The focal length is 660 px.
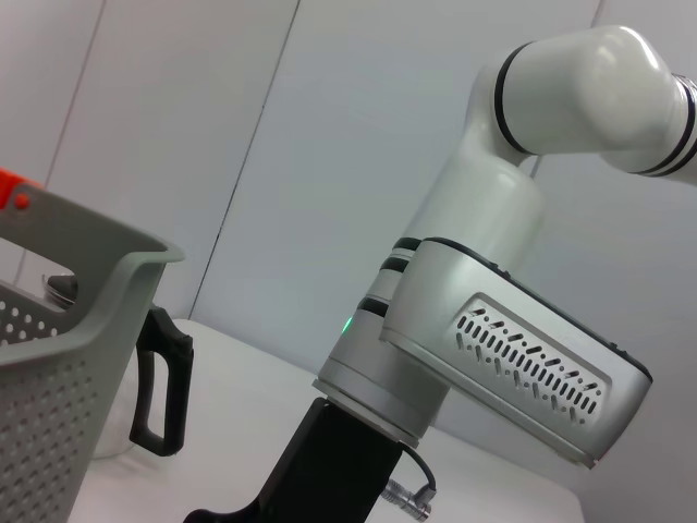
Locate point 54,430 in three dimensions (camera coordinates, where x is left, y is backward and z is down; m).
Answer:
(0.127, -0.297, 0.073)

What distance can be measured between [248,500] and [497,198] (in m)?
0.327

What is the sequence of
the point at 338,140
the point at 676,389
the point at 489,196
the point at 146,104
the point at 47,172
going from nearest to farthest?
1. the point at 489,196
2. the point at 47,172
3. the point at 146,104
4. the point at 676,389
5. the point at 338,140

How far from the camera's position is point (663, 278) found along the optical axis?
2.747 feet

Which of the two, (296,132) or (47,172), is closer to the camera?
(47,172)

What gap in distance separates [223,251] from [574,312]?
1.645ft

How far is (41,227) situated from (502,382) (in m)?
0.275

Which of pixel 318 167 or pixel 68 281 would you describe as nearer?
pixel 68 281

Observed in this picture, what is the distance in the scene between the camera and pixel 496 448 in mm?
898

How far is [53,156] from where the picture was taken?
60.5 cm

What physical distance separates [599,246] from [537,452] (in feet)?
0.927

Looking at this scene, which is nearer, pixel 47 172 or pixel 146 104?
pixel 47 172

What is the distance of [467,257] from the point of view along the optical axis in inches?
12.19

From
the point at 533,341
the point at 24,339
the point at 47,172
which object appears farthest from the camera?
the point at 47,172

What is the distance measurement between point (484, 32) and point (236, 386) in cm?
55.9

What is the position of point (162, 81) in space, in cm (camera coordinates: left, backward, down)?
(19.2, -71.6, -19.8)

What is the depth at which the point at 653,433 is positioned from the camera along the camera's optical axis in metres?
0.846

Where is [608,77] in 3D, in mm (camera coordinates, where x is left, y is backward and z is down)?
(-134, -336, -94)

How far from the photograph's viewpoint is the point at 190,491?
51.5 cm

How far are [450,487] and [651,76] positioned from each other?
1.670ft

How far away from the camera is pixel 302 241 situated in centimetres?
95.9

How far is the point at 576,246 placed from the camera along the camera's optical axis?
86.2cm

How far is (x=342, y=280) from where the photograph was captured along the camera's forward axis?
0.946m
